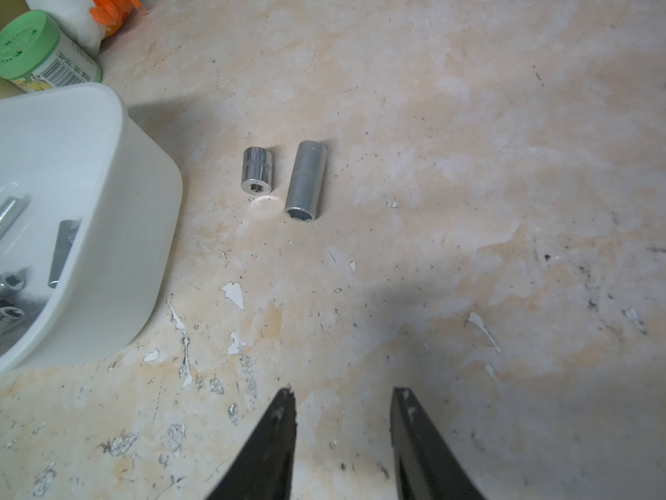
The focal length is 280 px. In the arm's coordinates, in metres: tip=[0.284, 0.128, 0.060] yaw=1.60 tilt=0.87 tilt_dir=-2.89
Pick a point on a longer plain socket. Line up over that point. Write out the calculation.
Longer plain socket: pixel (312, 153)
Spot straight below the gripper: (361, 390)
Gap right in the image ≈ -0.024 m
Gap up in the image ≈ 0.127 m
Image right, in the arm's axes = (cos(yaw), sin(yaw)) = (cos(1.60), sin(1.60)) = (-0.029, 1.000)
Image up, in the arm's axes = (-sin(yaw), cos(yaw)) = (-1.000, -0.029)
Move = gap right × image right + gap up × image up = -0.024 × (-0.029, 1.000) + 0.127 × (-1.000, -0.029) = (-0.126, -0.028) m
Goal = tip + move = (0.284, 0.128) + (-0.126, -0.028) = (0.158, 0.100) m
Length of the move = √((-0.126)² + (-0.028)²) = 0.129 m
Already lined up (within 0.02 m)? 0.129 ≥ 0.02, so no
